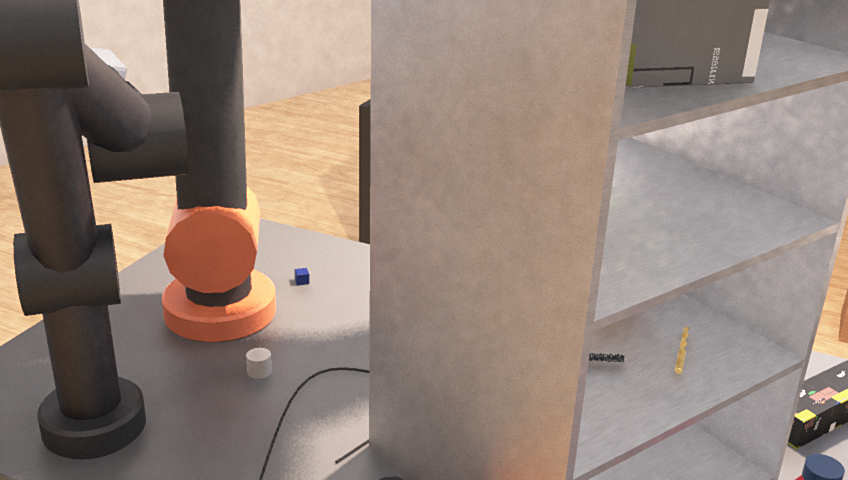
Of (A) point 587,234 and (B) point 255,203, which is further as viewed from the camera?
(B) point 255,203

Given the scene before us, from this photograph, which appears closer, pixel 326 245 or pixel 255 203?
pixel 255 203

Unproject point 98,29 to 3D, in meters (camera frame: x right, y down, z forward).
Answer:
(-1.216, -0.786, 3.456)

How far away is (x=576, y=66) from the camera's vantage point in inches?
22.85

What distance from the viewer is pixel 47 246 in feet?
2.699

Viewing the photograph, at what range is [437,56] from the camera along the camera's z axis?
698 mm

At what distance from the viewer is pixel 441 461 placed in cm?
84.3

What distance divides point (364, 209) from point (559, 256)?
2.118m

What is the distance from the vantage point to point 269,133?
12.358 feet

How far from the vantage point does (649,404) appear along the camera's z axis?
0.790 metres

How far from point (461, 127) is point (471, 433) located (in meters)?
0.267

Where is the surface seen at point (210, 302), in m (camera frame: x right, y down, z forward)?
(-0.260, 0.076, 1.126)

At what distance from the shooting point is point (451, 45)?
0.680 meters

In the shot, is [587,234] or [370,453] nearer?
[587,234]

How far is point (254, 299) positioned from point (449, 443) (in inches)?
16.28

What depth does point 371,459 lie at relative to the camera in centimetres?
94.1

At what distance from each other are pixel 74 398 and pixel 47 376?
0.517ft
